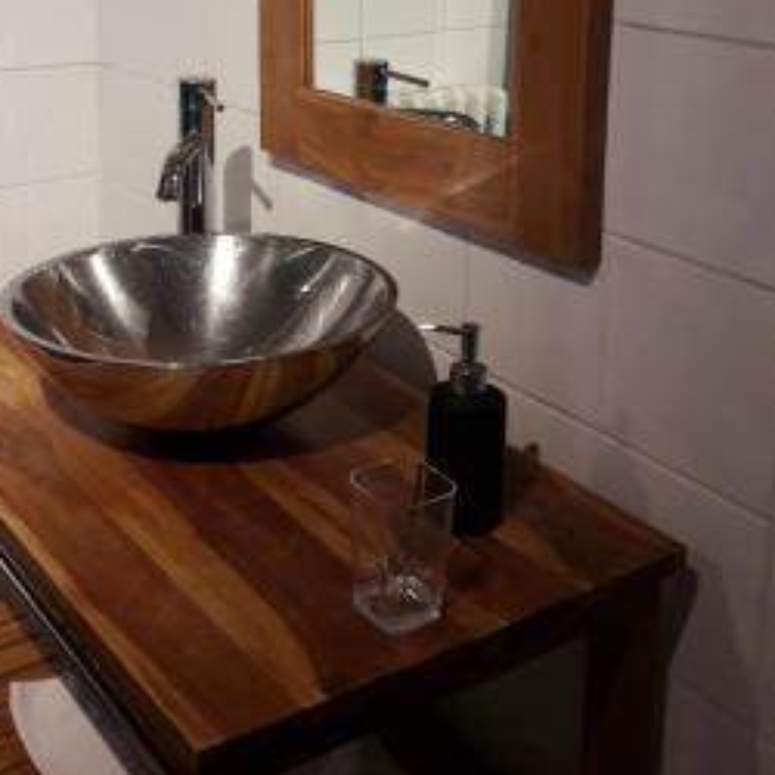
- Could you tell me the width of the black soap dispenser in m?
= 0.06
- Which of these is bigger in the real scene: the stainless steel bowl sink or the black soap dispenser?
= stainless steel bowl sink
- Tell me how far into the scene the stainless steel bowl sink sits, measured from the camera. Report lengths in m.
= 2.03
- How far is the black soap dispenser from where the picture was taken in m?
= 1.65
